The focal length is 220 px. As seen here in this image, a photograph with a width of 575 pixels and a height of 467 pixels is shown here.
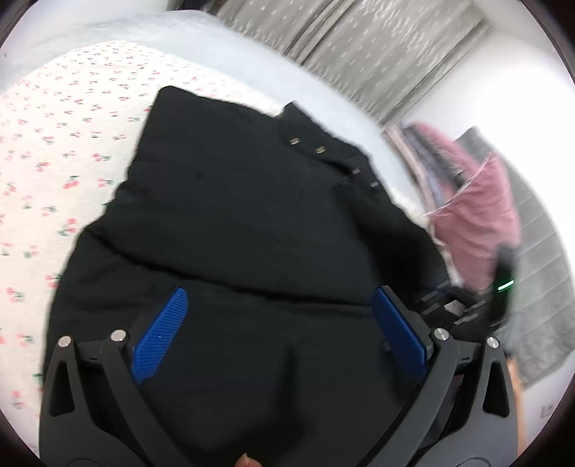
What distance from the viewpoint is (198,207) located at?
5.96 inches

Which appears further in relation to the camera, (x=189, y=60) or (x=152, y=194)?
(x=189, y=60)

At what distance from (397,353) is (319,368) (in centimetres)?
8.6

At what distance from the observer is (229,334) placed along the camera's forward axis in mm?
126

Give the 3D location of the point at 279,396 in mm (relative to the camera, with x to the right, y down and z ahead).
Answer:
(0, 107, 114)

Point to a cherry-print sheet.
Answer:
(54, 151)

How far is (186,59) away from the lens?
0.333 metres

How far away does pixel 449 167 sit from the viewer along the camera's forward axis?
733mm

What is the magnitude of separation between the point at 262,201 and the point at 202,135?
9.3cm

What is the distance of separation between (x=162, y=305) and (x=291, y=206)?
6.06 inches

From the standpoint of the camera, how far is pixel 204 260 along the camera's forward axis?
13.7 cm

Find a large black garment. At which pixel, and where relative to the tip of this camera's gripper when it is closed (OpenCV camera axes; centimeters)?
(234, 216), offset (-3.3, -4.5, 3.4)

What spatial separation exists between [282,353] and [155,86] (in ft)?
1.205

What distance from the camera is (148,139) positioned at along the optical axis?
16.0 cm

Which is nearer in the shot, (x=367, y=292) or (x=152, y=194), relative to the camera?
(x=152, y=194)

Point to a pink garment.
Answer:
[478, 216]

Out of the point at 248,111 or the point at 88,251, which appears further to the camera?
the point at 248,111

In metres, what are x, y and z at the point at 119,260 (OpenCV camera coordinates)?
(-0.100, 0.019, 0.113)

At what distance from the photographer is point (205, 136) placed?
0.200 m

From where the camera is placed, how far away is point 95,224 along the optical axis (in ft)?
0.364
